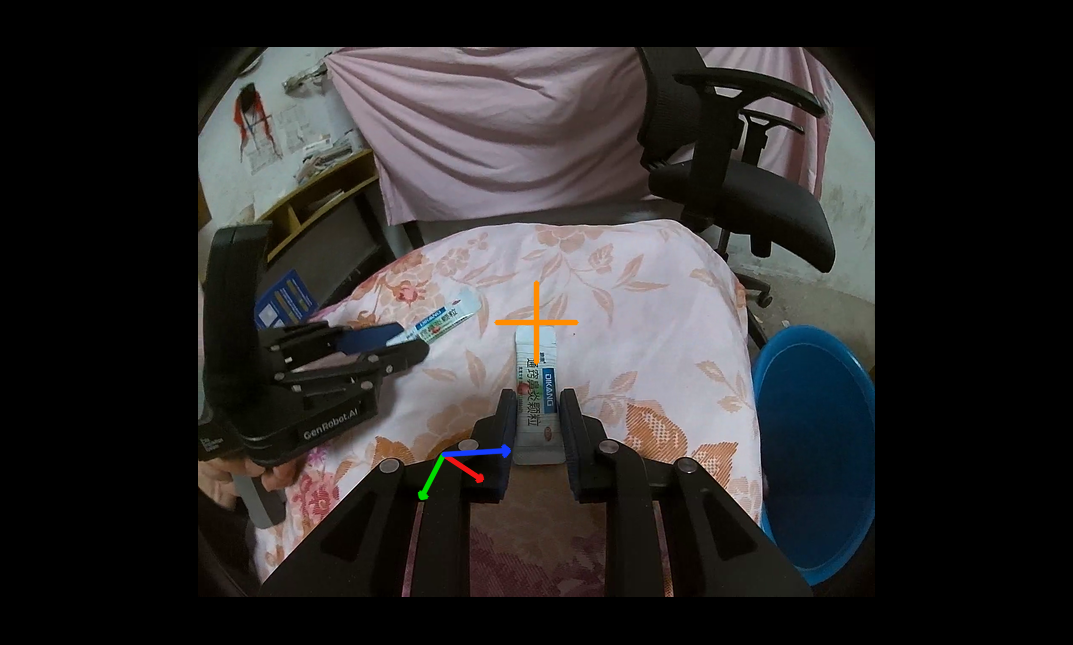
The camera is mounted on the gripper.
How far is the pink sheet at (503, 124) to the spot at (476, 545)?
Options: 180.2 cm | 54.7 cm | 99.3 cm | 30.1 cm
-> 99.3 cm
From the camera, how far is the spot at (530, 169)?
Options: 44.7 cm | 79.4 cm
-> 79.4 cm
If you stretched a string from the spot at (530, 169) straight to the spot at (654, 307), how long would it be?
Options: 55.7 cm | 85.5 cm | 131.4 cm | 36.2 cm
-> 85.5 cm
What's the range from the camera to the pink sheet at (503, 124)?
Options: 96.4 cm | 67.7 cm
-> 67.7 cm
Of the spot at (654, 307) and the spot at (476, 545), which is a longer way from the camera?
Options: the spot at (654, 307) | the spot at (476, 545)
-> the spot at (654, 307)
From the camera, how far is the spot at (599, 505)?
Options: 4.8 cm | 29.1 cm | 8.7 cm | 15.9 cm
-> 8.7 cm
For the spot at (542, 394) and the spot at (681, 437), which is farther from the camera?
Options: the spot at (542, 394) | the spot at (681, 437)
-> the spot at (542, 394)
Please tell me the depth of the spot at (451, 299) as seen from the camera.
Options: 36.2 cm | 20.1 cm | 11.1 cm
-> 20.1 cm
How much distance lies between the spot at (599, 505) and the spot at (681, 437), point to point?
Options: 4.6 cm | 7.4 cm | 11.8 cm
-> 4.6 cm
